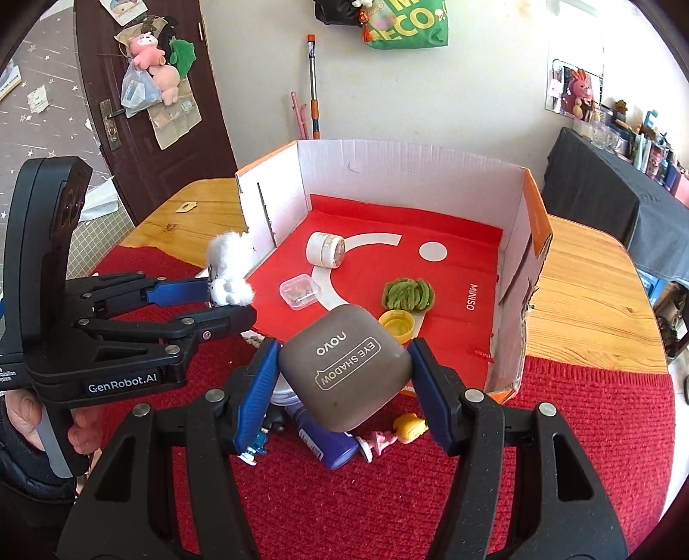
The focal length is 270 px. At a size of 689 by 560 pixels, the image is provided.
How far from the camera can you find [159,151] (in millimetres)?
1038

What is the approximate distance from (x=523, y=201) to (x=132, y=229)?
1.416m

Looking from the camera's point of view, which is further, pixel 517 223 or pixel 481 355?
pixel 517 223

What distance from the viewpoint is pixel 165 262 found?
344 mm

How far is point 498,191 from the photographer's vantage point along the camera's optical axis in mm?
238

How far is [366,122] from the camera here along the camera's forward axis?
113.5 cm

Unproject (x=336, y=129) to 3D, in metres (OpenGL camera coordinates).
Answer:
(-0.032, 0.742, -1.211)

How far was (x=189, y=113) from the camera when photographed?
1.103 m

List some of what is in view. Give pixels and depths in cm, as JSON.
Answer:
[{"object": "cardboard box", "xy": [522, 241], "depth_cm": 19.7}, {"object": "eye-shadow case", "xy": [346, 366], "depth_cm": 10.4}, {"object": "purple bottle", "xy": [327, 443], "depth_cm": 14.3}]

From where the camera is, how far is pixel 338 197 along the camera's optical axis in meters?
0.343

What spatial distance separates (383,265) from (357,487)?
21.7cm

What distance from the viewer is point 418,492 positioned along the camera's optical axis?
130 mm

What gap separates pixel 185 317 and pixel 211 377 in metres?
0.121

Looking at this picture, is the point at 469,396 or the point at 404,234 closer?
the point at 469,396

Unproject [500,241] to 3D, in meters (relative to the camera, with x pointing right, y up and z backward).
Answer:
(0.185, 0.039, -0.271)

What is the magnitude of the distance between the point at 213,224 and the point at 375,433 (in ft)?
1.319

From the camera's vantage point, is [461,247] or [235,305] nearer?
[235,305]

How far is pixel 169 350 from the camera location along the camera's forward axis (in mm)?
94
